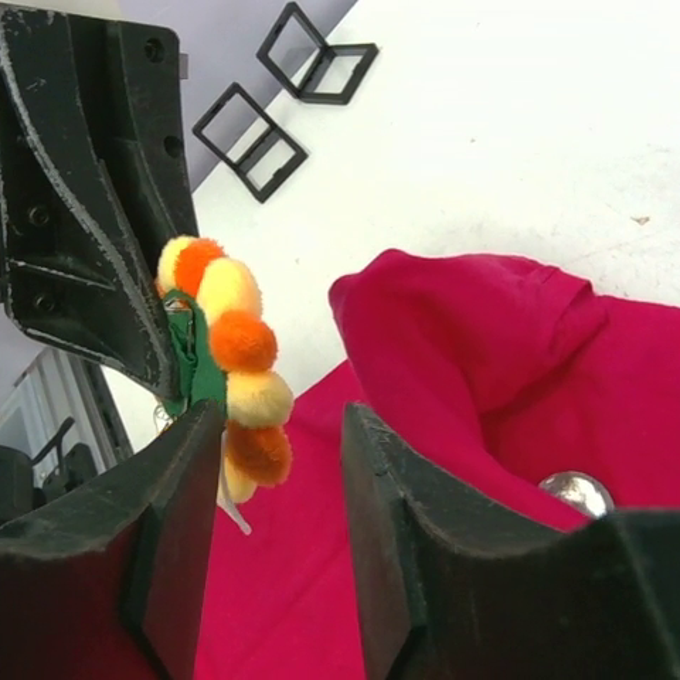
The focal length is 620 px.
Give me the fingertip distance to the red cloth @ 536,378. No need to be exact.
26 cm
